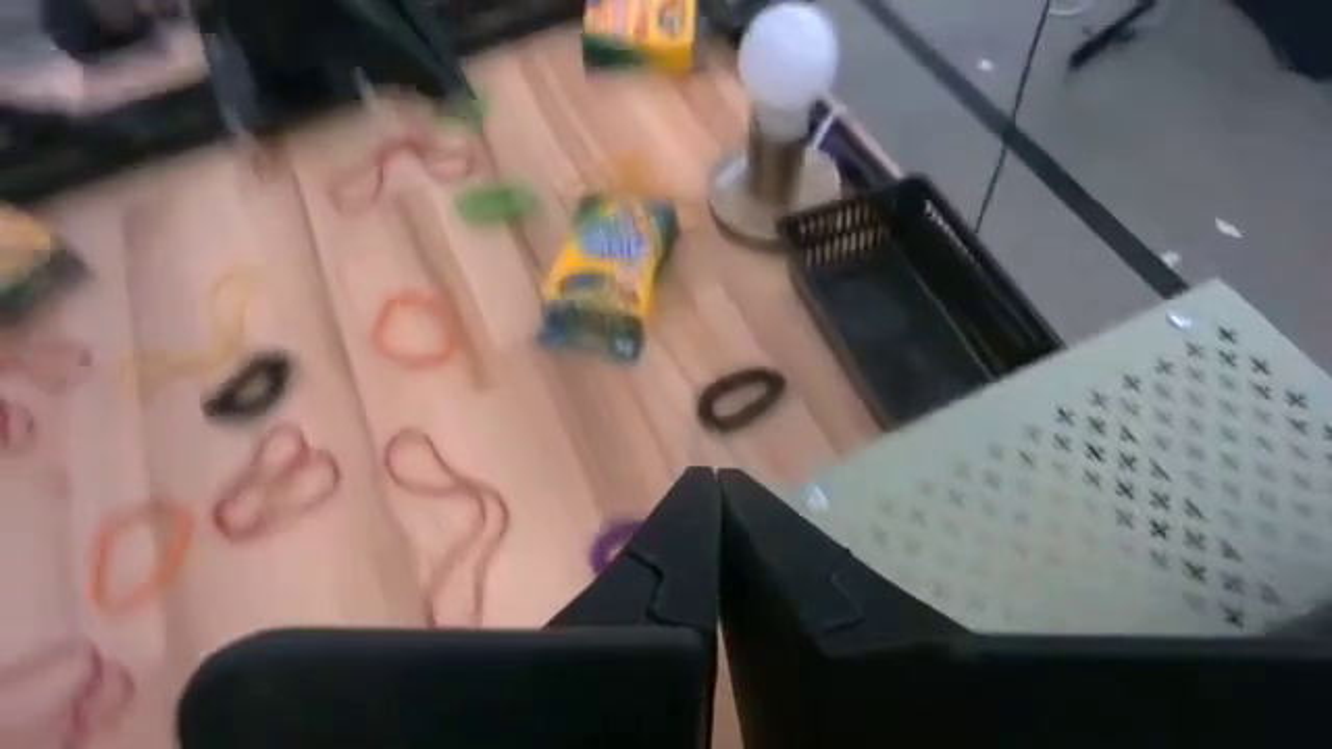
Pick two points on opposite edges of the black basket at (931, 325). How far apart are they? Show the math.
Actual span ≈ 11.1 cm
Edges: (829, 339), (980, 248)
Apparent span = √((980 - 829)² + (339 - 248)²) = 176 px
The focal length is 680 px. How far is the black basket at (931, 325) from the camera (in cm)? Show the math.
Distance from the camera = focal length × actual span / apparent span = 680 × 11.1 / 176 = 42.9 cm
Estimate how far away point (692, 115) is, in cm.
56.2
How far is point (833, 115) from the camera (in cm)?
52.1
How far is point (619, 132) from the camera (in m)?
0.557
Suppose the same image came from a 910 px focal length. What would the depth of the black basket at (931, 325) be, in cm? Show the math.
Distance from the camera = focal length × actual span / apparent span = 910 × 11.1 / 176 = 57.4 cm
